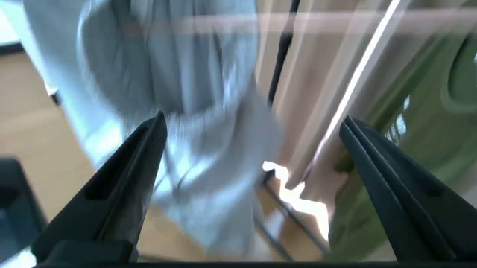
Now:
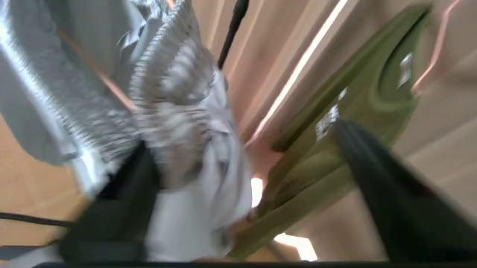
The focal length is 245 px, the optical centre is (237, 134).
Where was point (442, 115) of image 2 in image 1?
out of view
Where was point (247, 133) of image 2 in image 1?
[306, 158]
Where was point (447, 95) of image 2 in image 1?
out of view
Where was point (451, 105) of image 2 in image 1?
out of view
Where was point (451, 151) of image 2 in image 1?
out of view
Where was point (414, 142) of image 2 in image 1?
out of view
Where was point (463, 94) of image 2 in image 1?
out of view
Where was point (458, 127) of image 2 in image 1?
out of view
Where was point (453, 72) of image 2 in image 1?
out of view
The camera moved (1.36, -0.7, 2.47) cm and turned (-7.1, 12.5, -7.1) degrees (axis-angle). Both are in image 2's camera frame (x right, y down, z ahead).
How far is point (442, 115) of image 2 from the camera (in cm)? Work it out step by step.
Match in image 1: out of view, so can't triangulate
Estimated depth ≈ 56.7 cm
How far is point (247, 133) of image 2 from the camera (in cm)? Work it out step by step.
Match in image 1: (306, 158)
Lens distortion: small
Without the rotation = (306, 158) rotated by (7.1, -12.5, 7.1) degrees = (249, 132)
Shift in x = 249 − 247 = 2 px, too small to triangulate
Estimated depth ≈ 109.7 cm
